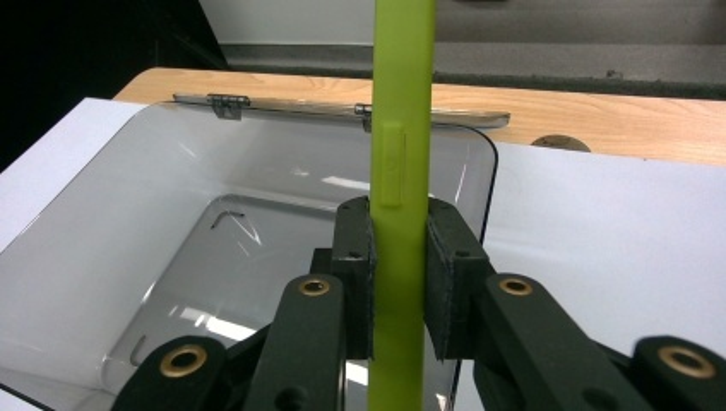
Need depth of the green phone case at pixel (398, 129) from the camera.
7.8 centimetres

Depth to the surface at (526, 264), please.
23.8 centimetres

Tell me the distance from the viewpoint to the surface at (309, 98).
41.9 centimetres

Compared with the surface at (57, 40), is the surface at (559, 24) farther from the camera? Return a boolean.
true

